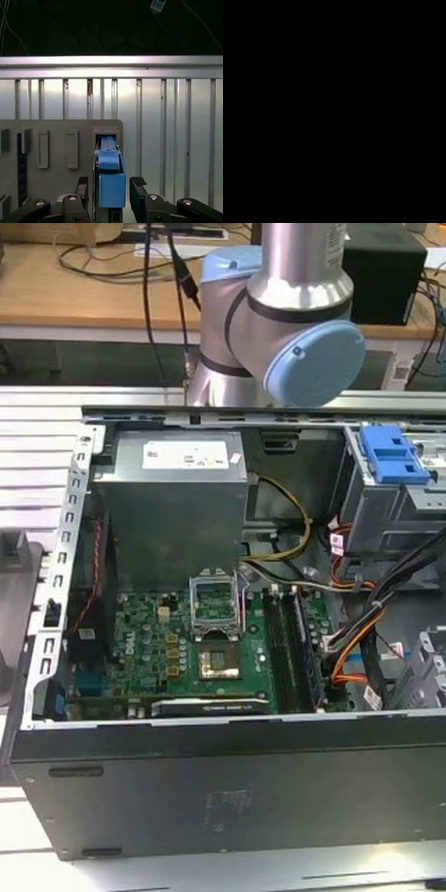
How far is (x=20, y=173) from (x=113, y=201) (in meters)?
0.189

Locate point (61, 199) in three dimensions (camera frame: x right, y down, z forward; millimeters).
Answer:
(-31, 56, 113)

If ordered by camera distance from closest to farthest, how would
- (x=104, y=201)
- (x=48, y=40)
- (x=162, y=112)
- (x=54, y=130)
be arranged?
(x=104, y=201), (x=54, y=130), (x=162, y=112), (x=48, y=40)

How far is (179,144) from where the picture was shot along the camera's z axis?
1.018ft

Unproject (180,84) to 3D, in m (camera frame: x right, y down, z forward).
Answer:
(0.112, -0.044, 0.309)

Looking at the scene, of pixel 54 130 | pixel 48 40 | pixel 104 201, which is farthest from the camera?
pixel 48 40

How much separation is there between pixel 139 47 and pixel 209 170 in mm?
968

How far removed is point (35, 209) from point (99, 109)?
0.706ft

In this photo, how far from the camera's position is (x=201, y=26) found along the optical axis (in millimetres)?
1165

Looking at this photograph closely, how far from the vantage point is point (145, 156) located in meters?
0.307

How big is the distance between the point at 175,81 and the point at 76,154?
198mm

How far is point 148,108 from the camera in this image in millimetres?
307

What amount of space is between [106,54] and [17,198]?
1.013m

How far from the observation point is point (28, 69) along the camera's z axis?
0.296 meters

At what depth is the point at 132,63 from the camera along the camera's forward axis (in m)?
0.302

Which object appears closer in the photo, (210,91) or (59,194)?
(59,194)

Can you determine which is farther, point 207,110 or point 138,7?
point 138,7

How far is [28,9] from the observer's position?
43.84 inches

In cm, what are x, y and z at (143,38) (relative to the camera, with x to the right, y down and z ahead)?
(19.1, -44.6, 114.7)

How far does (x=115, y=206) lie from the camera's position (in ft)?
0.468

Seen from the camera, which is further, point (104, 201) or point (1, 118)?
point (1, 118)

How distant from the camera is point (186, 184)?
31.2cm

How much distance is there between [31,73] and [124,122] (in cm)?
17.3
